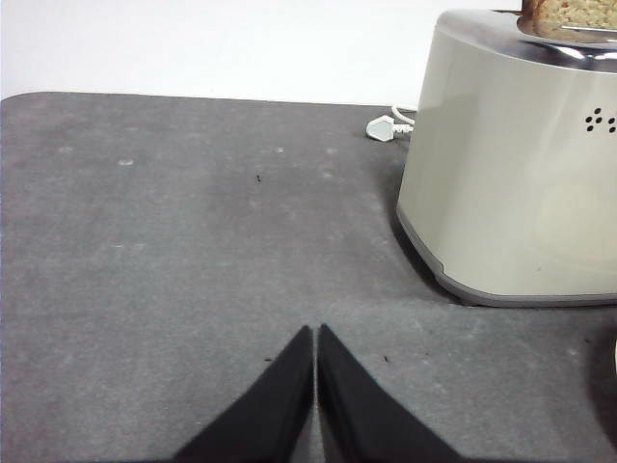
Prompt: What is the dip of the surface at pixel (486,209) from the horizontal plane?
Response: 89 deg

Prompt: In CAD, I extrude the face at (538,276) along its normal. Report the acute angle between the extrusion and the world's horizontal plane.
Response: 3 deg

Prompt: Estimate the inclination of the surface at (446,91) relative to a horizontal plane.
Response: 88 deg

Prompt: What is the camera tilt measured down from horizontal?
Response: 33 deg

